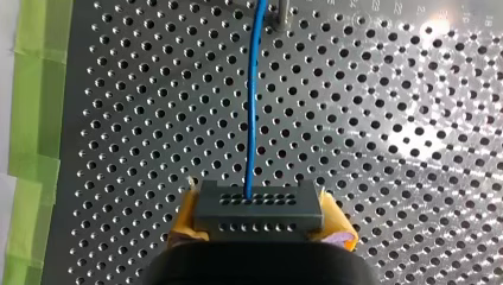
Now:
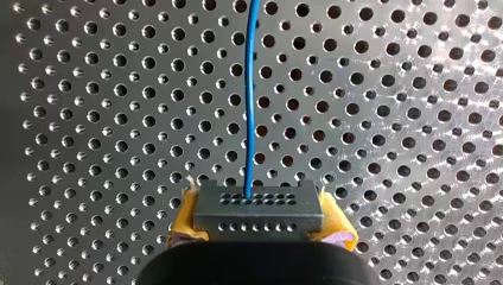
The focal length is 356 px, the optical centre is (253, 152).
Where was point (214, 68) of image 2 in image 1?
[221, 165]
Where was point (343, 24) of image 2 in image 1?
[312, 144]
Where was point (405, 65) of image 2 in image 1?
[353, 175]
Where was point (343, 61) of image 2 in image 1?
[312, 167]
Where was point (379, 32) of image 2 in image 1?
[336, 151]
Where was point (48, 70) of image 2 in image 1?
[100, 156]
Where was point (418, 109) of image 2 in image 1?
[362, 205]
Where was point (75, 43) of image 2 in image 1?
[123, 139]
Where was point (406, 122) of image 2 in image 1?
[354, 214]
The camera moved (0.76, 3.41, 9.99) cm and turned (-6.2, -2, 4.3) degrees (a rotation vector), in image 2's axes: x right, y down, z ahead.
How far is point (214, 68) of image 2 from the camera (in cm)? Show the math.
Match in image 1: (221, 165)
Lens distortion: small
With the camera's turn undone = (221, 165) rotated by (6.2, 2, -4.3) degrees = (233, 128)
Shift in y = 128 - 68 = 60 px
Pixels from centre = 128 - 152 = -24 px
Depth = (focal length * move down - pixels from centre * move ahead) / shift = (356 * 3.41 - (-24) * 9.99) / 60 = (1213.96 - (-239.76)) / 60 = 1453.72 / 60 = 24.2 cm
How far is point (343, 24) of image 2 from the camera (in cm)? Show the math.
Match in image 1: (312, 144)
Lens distortion: small
With the camera's turn undone = (312, 144) rotated by (6.2, 2, -4.3) degrees = (323, 100)
Shift in y = 100 - 24 = 76 px
Pixels from centre = 100 - 152 = -52 px
Depth = (focal length * move down - pixels from centre * move ahead) / shift = (356 * 3.41 - (-52) * 9.99) / 76 = (1213.96 - (-519.48)) / 76 = 1733.44 / 76 = 22.8 cm
